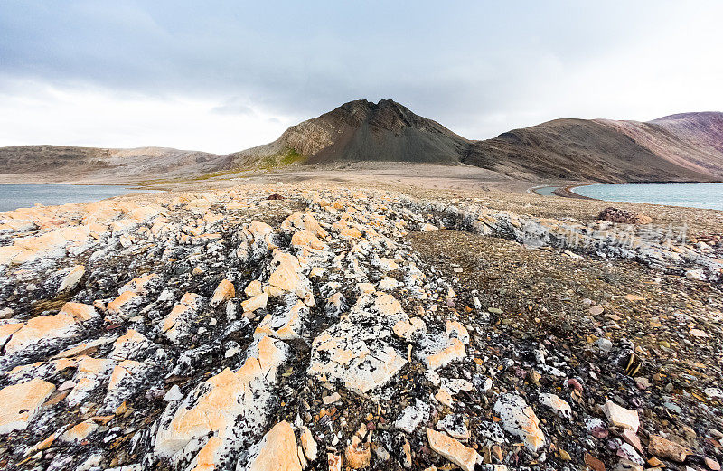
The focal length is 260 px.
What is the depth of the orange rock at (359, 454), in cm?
221.7
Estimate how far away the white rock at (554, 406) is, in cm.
263.7
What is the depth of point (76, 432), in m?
2.318
